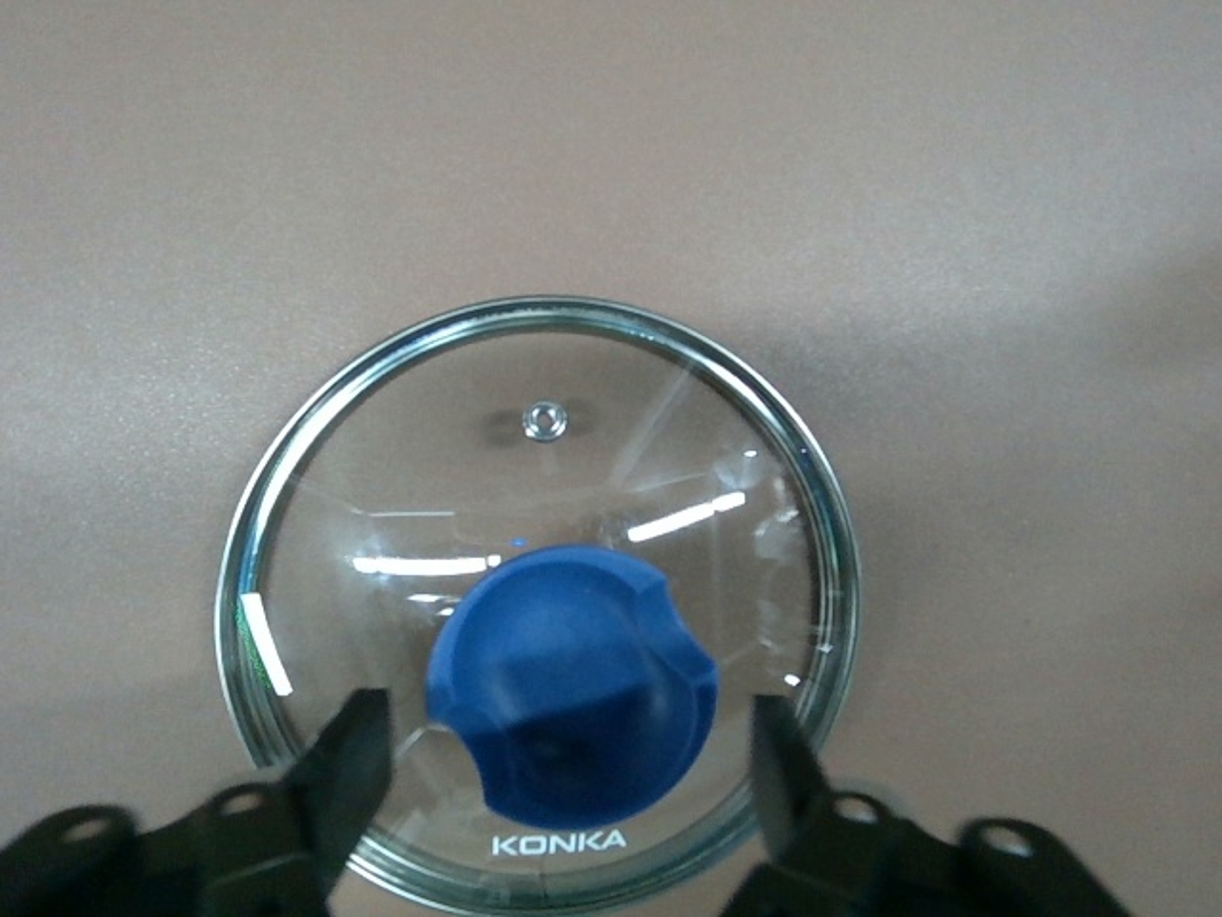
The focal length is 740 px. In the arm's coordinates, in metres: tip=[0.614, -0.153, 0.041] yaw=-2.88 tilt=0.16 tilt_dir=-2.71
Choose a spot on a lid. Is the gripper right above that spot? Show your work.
Lid: at (556, 480)
Going straight down, the gripper lands at: (570, 746)
Gap right in the picture ≈ 0.002 m
Gap up in the picture ≈ 0.056 m
Picture right, in the arm's axes = (cos(yaw), sin(yaw)) = (cos(-2.88), sin(-2.88)) = (-0.966, -0.259)
Picture up, in the arm's axes = (-sin(yaw), cos(yaw)) = (0.259, -0.966)
Move = gap right × picture right + gap up × picture up = 0.002 × (-0.966, -0.259) + 0.056 × (0.259, -0.966) = (0.013, -0.055) m
New position = tip + move = (0.614, -0.153) + (0.013, -0.055) = (0.627, -0.208) m
Distance to move = √(0.013² + (-0.055)²) = 0.057 m
Lined up (within 0.02 m)? 0.057 ≥ 0.02, so no
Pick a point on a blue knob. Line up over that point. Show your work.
Blue knob: at (575, 652)
Going straight down, the gripper lands at: (570, 746)
Gap right in the picture ≈ 0.001 m
Gap up in the picture ≈ 0.024 m
Picture right, in the arm's axes = (cos(yaw), sin(yaw)) = (cos(-2.88), sin(-2.88)) = (-0.966, -0.259)
Picture up, in the arm's axes = (-sin(yaw), cos(yaw)) = (0.259, -0.966)
Move = gap right × picture right + gap up × picture up = 0.001 × (-0.966, -0.259) + 0.024 × (0.259, -0.966) = (0.005, -0.023) m
New position = tip + move = (0.614, -0.153) + (0.005, -0.023) = (0.619, -0.176) m
Distance to move = √(0.005² + (-0.023)²) = 0.024 m
Lined up before moving (within 0.02 m)? 0.024 ≥ 0.02, so no
